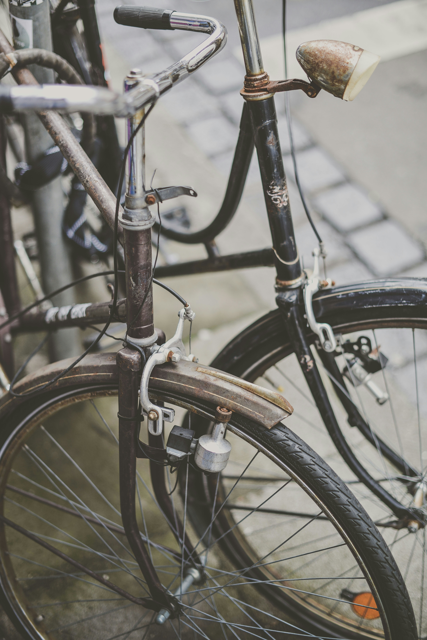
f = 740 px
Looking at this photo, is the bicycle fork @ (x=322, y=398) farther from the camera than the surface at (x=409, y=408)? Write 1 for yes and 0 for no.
0
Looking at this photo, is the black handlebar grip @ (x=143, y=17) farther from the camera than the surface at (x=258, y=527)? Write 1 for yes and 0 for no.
0
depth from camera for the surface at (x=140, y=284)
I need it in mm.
838 mm.
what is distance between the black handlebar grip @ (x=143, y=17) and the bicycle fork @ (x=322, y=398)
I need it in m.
0.534 m.
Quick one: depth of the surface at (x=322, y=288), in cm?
97.1 cm.
